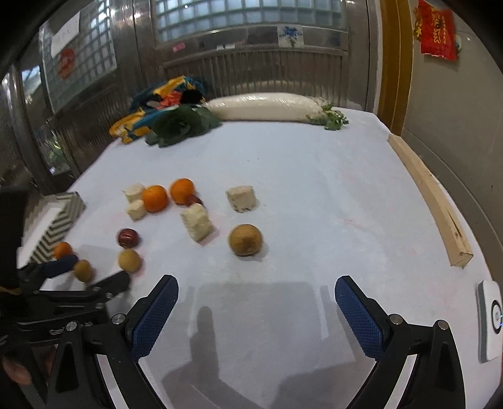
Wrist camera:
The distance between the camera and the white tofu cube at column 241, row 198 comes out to 19.6cm.
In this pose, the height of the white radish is 6.0cm.
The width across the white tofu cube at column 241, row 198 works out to 2.7cm.
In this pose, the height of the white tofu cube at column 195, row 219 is 2.8cm.
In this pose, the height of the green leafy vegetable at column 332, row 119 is 4.5cm.
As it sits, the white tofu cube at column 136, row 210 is 1.7cm tall.
